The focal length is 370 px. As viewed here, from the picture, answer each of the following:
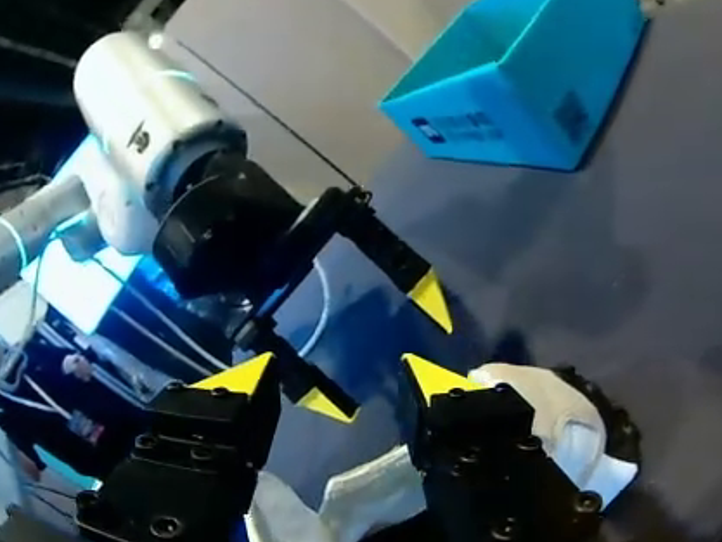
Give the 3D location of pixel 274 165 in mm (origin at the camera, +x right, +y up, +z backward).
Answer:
(-453, 548, -1813)

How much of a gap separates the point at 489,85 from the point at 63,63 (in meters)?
5.881

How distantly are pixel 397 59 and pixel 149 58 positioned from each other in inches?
63.84

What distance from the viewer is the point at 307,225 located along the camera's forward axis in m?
0.214

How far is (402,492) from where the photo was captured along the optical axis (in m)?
0.188

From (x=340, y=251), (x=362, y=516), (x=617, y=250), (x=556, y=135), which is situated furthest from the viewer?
(x=340, y=251)

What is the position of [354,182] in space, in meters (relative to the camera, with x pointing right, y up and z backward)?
(-0.035, 0.464, -1.885)

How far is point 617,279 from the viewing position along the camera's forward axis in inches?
8.97

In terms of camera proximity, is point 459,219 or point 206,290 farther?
point 459,219

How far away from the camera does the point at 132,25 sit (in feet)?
12.311

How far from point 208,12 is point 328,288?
1621 millimetres

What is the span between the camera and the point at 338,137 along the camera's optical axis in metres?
1.753

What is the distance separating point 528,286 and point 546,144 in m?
0.148

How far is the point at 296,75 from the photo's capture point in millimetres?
1574

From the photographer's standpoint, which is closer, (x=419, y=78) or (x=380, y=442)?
(x=380, y=442)

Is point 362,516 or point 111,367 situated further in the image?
point 111,367

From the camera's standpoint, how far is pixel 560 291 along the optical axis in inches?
10.68

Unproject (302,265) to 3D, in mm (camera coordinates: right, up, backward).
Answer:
(-38, 3, -234)

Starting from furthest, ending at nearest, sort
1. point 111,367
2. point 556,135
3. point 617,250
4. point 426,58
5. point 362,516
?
1. point 111,367
2. point 426,58
3. point 556,135
4. point 617,250
5. point 362,516

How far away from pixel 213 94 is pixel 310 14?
64.0 cm

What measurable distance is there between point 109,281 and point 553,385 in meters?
1.842

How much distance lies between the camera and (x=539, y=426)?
0.124m

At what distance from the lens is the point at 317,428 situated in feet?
1.391
